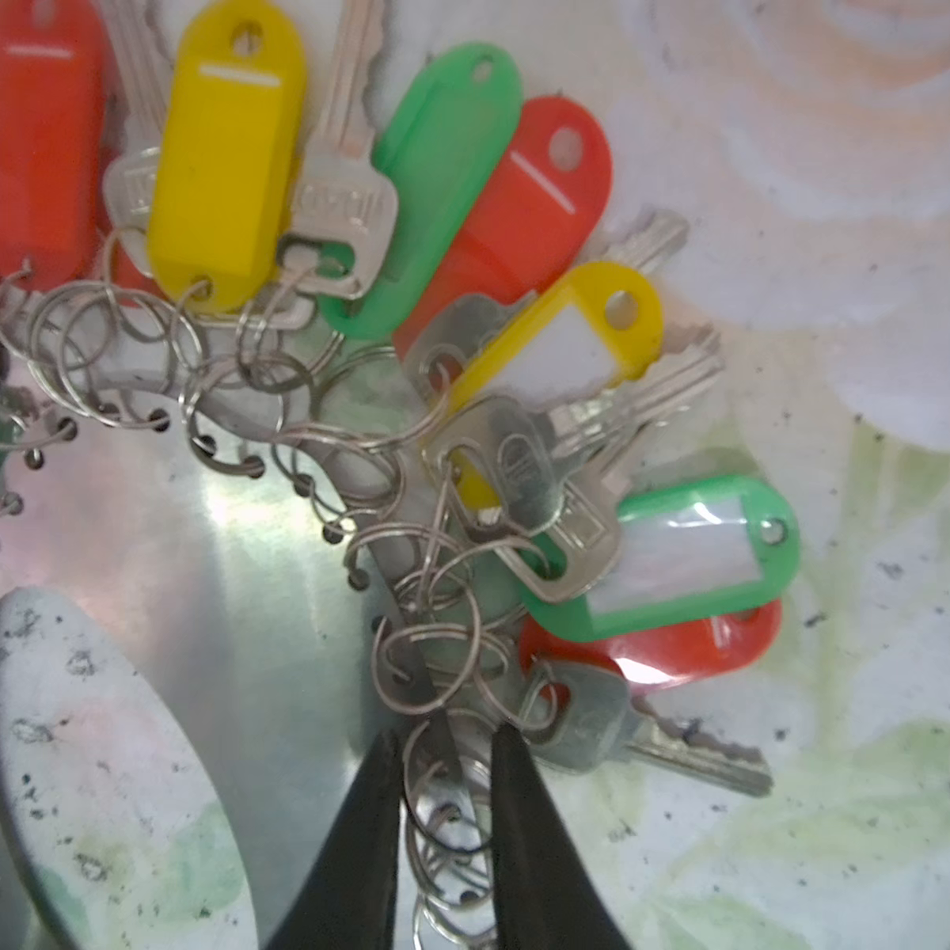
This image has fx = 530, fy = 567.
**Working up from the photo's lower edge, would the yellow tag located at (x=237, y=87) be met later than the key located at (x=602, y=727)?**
yes

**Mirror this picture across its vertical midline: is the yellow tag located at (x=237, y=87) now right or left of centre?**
right

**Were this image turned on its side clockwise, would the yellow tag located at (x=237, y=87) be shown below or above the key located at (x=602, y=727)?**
above

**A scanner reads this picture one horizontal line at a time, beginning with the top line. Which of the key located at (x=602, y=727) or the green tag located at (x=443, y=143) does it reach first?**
the green tag

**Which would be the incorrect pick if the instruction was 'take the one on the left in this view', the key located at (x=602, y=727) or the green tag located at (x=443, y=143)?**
the key

